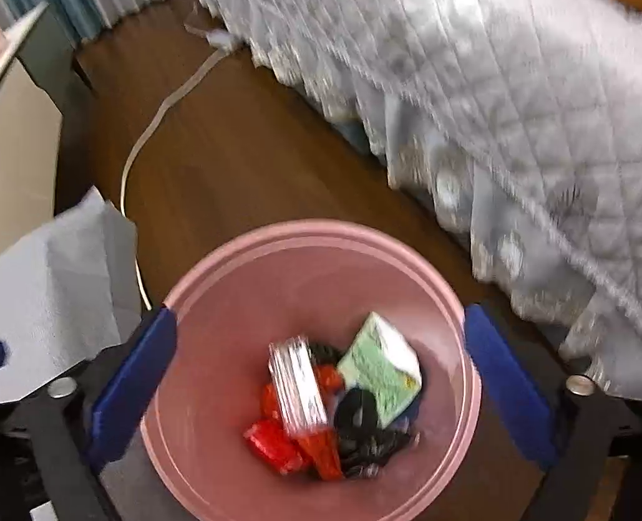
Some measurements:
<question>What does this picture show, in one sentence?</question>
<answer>A gripper with blue pads is positioned around a pink bin holding a few wrappers and other small items, on a brown floor beside a quilted cover.</answer>
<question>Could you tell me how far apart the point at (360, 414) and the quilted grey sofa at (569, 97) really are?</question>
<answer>36.1 cm</answer>
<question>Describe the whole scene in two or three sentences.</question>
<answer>A pink bin stands on a dark brown floor, with red, silver, green and black items lying at its bottom. Black gripper jaws with blue pads reach in from both sides. A pale quilted cover with a ruffled edge hangs at the upper right, and a white cable runs along the floor on the left.</answer>
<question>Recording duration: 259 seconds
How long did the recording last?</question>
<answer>The recording lasted 259 seconds.</answer>
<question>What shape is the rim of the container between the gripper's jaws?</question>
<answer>The rim is round.</answer>
